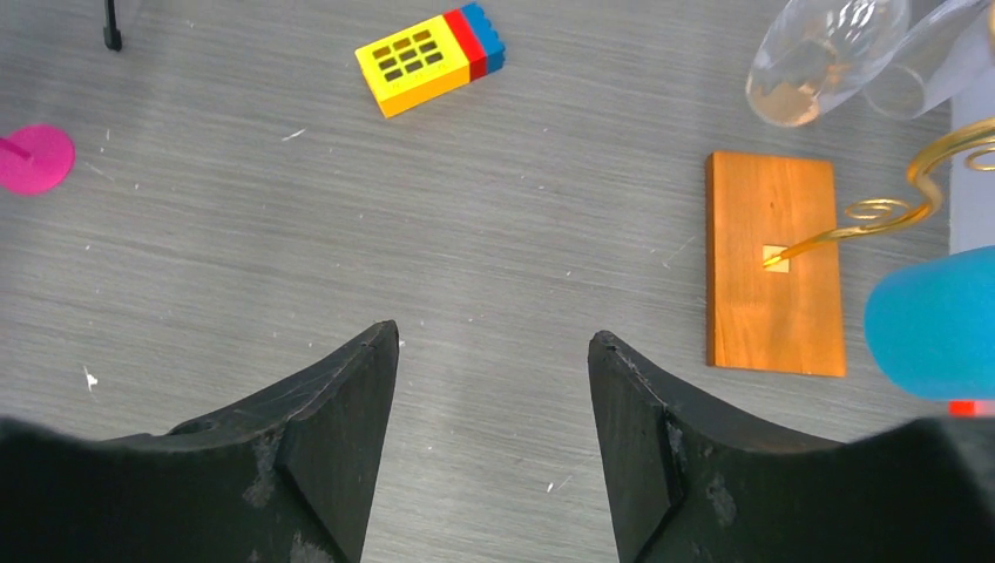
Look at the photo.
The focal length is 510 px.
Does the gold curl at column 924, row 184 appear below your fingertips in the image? No.
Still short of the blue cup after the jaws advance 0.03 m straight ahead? Yes
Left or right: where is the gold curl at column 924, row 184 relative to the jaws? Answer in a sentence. To line up with the gold curl at column 924, row 184, the gripper must shift right.
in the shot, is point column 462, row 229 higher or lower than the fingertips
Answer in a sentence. Point column 462, row 229 is higher in the shot.
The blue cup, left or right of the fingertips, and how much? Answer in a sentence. For the fingers to line up with the blue cup, the hand should shift 0.224 m to the right.
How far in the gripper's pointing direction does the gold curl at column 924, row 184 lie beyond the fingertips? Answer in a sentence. Along the tool axis, the gold curl at column 924, row 184 sits beyond the tool tip by 0.165 m.
